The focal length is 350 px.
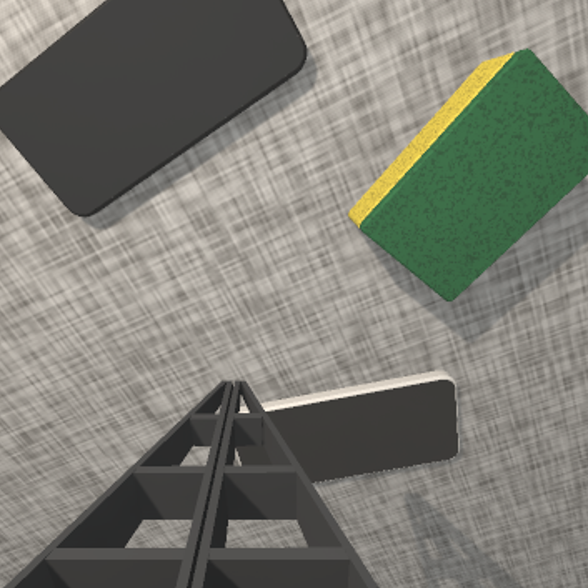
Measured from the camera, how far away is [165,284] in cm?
20.9

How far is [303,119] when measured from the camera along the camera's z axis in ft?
0.57

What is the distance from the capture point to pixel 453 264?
0.601 ft

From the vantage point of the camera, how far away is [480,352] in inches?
9.87

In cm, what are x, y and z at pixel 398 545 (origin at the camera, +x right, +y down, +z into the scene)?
(8.6, 20.6, 33.6)

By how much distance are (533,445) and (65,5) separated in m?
0.41

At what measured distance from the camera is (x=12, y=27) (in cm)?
14.2

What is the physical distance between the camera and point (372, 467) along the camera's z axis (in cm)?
28.0

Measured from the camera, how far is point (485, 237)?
0.584ft

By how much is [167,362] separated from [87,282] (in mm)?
73

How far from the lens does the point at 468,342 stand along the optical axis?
0.808 feet

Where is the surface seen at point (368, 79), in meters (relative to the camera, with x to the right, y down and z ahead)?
(0.038, -0.111, 0.167)
